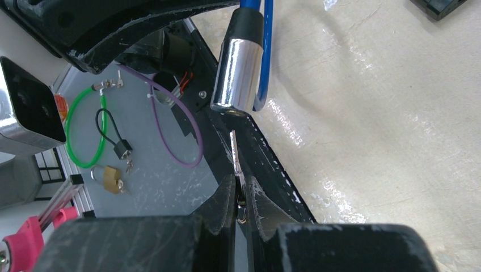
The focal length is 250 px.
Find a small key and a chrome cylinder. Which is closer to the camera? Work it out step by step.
Small key: pixel (119, 81), depth ≈ 55.4 cm
Chrome cylinder: pixel (241, 52), depth ≈ 13.2 cm
Comparison: 13.2 < 55.4
Answer: chrome cylinder
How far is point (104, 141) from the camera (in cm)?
58.5
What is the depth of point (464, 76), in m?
0.251
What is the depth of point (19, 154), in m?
0.135
